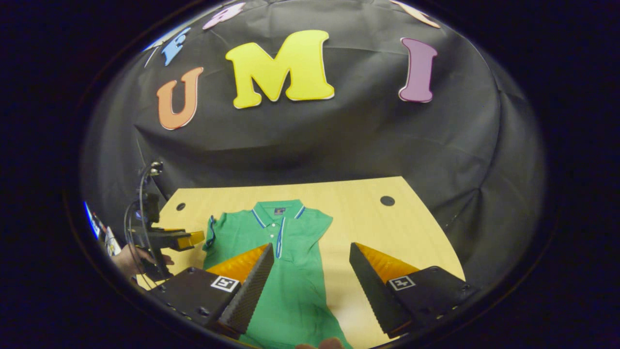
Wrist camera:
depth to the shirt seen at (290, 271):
0.309 metres
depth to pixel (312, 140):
0.531 metres
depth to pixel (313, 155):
0.575 metres
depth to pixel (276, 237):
0.400 metres
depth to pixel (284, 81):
0.392 metres
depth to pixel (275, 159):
0.591 metres
